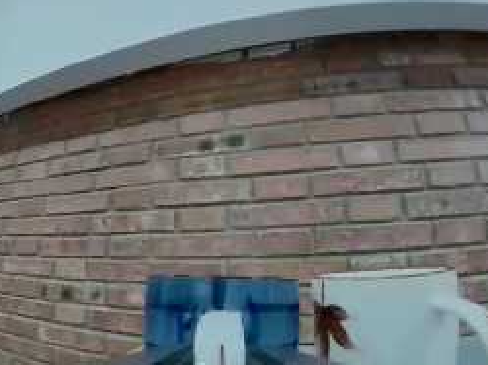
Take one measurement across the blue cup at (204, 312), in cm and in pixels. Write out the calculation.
Actual size ~ 7.5 cm
Edge pixels: (145, 312), (297, 312)
Size in the image = 297 - 145 = 152 px
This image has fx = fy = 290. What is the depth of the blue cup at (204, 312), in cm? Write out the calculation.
Depth = focal length * actual size / size in the image = 290 * 7.5 / 152 = 14.3 cm
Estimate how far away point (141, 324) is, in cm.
62.5
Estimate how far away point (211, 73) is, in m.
0.70
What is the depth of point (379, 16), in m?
0.51
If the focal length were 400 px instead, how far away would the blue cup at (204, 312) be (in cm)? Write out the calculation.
Depth = focal length * actual size / size in the image = 400 * 7.5 / 152 = 19.7 cm
